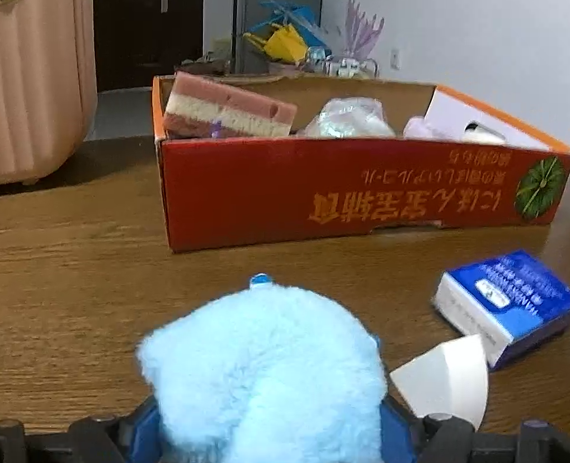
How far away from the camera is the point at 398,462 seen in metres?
0.106

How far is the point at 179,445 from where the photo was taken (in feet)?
0.380

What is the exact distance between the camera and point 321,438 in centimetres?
11.6

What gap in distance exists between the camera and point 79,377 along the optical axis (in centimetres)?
17.1

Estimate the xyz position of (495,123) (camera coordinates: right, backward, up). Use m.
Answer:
(0.214, -0.408, 0.116)

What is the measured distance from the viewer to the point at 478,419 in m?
0.147

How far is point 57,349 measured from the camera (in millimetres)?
185

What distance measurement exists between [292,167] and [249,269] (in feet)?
0.207

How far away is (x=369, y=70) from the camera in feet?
6.160

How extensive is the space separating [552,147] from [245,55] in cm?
268.6

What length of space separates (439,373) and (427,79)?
60.38 inches

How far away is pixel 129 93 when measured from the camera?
4.141m

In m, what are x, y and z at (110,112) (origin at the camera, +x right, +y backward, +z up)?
(-1.466, -3.474, 1.050)

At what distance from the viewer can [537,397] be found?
0.174 m

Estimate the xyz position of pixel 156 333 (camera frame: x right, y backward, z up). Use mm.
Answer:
(-44, -144, -35)

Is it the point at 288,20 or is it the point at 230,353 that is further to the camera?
the point at 288,20

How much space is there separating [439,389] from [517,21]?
116.9 cm

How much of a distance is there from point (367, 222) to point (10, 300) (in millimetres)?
226

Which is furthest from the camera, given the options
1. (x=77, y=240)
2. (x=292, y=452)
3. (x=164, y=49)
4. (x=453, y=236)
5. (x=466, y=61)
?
(x=164, y=49)

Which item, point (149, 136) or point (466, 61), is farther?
point (466, 61)

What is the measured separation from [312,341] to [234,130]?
14.2 centimetres

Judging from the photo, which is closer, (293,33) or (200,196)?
(200,196)

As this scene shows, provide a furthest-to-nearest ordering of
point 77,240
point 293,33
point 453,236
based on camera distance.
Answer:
point 293,33
point 453,236
point 77,240
